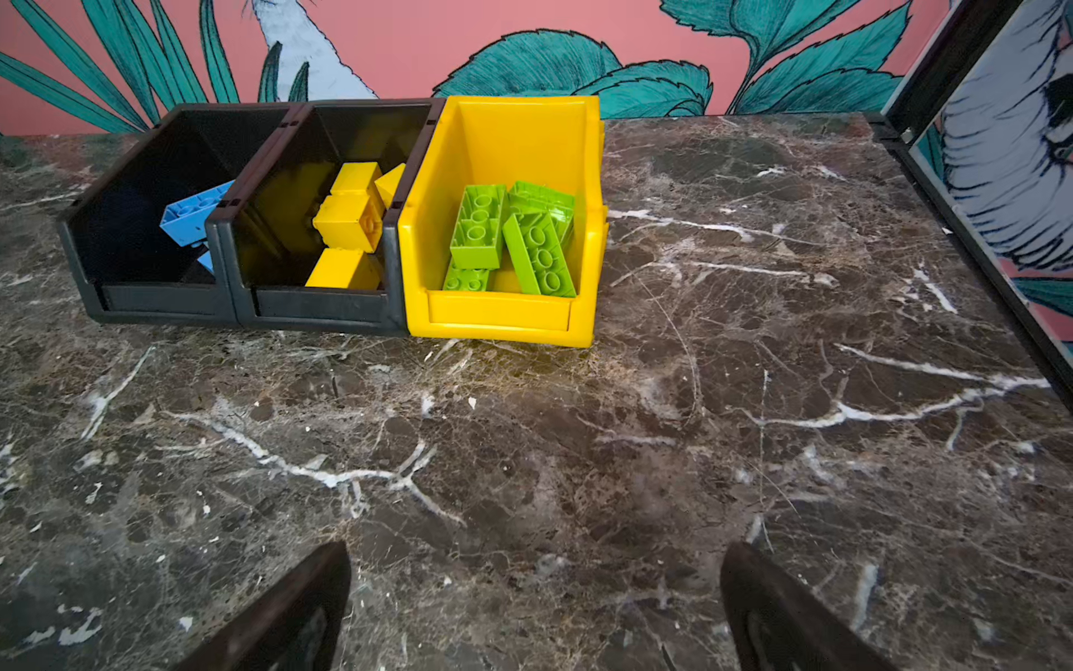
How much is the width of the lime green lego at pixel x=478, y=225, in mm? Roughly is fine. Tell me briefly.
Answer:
The lime green lego at pixel x=478, y=225: about 32 mm.
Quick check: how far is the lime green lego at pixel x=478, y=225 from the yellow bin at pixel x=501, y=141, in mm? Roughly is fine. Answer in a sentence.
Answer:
The distance is about 92 mm.
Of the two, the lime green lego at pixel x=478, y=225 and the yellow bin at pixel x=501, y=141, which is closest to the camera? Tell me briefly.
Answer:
Closer: the lime green lego
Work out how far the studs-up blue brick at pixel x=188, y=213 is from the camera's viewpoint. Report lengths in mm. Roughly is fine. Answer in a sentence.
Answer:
I'd estimate 293 mm.
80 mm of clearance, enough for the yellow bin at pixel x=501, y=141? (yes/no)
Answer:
No.
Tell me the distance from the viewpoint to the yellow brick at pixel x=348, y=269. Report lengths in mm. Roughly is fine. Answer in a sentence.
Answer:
It's 269 mm away.
